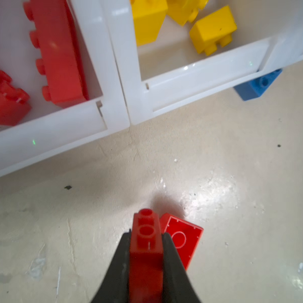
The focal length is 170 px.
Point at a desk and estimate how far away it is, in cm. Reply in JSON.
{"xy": [207, 193], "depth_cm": 16.1}
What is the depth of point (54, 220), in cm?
14.1
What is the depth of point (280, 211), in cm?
17.5
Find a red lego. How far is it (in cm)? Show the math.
Pixel: (147, 259)
Edges: (129, 255), (163, 256)
Size in the image = √((163 − 129)² + (256 − 255)²) = 34 px
True size ≈ 1.5 cm
Distance from the camera = focal length × true size ÷ size in the image = 170 × 1.5 ÷ 34 = 7.5 cm
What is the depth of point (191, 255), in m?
0.136
